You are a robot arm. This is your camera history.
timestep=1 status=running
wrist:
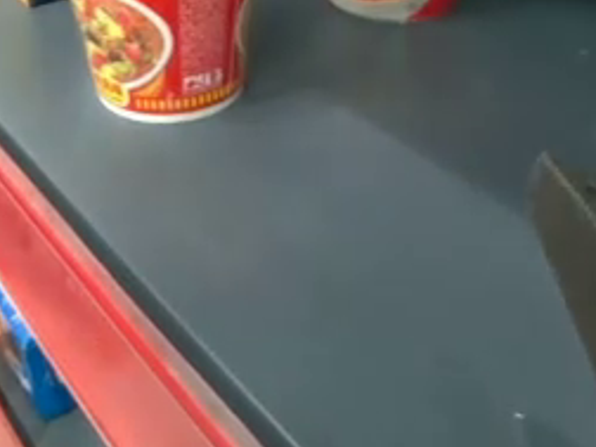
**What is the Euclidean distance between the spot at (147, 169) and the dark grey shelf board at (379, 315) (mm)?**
about 103 mm

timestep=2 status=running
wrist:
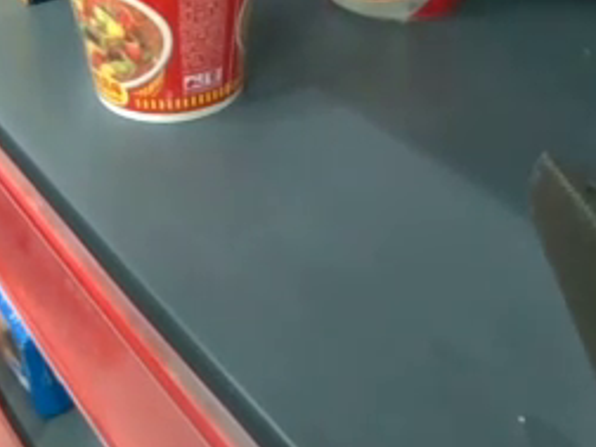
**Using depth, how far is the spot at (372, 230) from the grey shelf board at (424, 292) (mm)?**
about 30 mm

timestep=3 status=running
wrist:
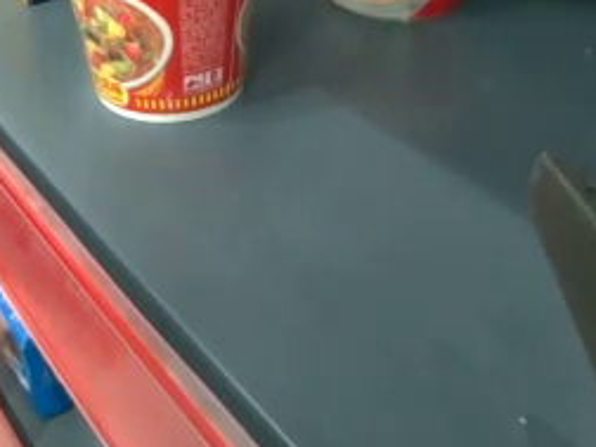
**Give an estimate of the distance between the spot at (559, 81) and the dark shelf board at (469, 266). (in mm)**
about 119 mm

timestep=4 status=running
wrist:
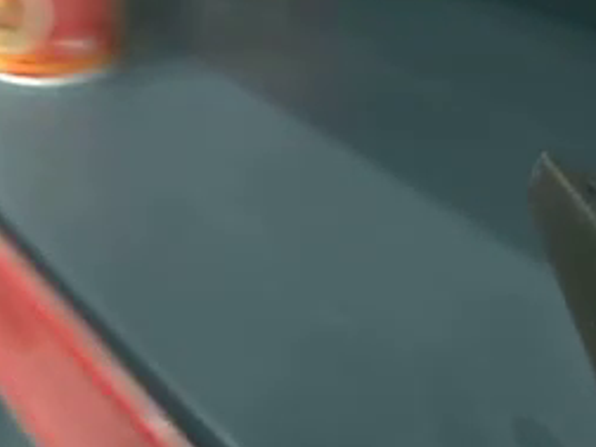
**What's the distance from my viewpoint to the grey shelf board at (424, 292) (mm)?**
about 235 mm

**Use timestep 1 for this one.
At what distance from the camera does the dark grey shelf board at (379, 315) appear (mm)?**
about 231 mm

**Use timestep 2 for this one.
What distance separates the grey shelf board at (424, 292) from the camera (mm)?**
about 237 mm

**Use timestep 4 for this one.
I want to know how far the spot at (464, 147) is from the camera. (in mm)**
about 293 mm

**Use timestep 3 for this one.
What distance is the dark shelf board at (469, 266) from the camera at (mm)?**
about 245 mm

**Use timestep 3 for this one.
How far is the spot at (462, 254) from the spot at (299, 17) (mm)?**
about 163 mm

